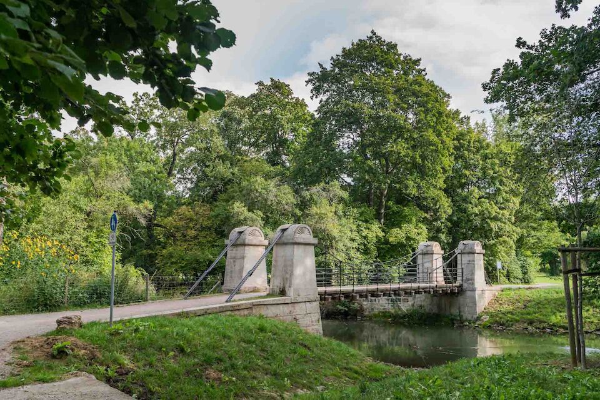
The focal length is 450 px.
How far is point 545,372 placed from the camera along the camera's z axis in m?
6.78

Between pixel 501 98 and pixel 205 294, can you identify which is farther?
pixel 205 294

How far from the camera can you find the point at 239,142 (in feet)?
79.2

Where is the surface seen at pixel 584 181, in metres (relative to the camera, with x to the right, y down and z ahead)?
(5.41, -0.35, 8.65)

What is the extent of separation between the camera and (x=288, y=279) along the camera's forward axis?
452 inches

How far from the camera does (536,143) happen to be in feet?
29.9

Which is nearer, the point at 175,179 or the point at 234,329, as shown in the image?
the point at 234,329

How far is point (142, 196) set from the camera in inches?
880

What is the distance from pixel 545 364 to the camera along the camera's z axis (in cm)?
872

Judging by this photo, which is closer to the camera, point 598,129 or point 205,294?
point 598,129

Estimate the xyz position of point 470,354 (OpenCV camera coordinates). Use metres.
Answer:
(5.17, 4.66, 13.75)

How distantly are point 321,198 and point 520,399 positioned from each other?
15.1 metres

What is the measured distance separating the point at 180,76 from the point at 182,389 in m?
4.40

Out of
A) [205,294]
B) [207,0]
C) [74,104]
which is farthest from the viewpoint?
[205,294]

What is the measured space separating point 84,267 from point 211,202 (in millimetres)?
8234

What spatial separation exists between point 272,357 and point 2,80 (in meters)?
6.73

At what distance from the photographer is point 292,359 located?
26.5ft

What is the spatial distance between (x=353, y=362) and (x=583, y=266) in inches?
271

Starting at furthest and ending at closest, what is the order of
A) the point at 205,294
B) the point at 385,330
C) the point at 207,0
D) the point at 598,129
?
1. the point at 385,330
2. the point at 205,294
3. the point at 598,129
4. the point at 207,0

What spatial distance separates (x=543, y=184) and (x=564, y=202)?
60cm

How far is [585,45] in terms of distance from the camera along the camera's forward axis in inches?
264

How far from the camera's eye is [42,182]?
14.0ft

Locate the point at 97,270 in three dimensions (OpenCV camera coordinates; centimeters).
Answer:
(-645, 226, 1445)
